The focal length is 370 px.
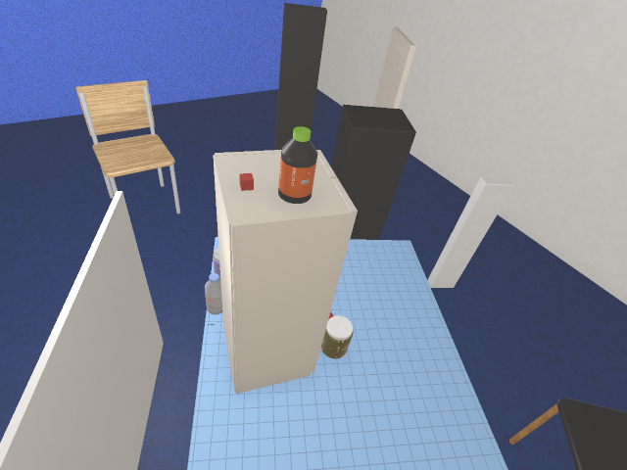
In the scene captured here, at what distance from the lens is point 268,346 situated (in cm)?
94.7

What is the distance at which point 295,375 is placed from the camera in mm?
1110

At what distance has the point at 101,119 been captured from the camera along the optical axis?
8.126 ft

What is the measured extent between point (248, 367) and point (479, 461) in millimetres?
687

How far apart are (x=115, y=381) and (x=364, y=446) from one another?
893mm

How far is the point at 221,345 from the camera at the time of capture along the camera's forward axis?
1180mm

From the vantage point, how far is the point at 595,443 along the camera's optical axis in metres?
1.471

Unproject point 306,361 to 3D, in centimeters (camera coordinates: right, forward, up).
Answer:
(-2.1, 107.1, -36.5)

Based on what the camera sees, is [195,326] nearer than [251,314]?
No

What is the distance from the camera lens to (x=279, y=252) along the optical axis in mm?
720

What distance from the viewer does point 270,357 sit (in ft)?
3.255

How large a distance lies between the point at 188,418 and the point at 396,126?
191.7 cm

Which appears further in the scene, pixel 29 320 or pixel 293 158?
pixel 29 320

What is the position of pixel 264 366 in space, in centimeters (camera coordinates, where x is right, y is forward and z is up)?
(-13.5, 101.4, -35.9)

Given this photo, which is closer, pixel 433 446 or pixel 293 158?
pixel 293 158

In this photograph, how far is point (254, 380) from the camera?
1051mm

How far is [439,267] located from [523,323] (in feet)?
2.192
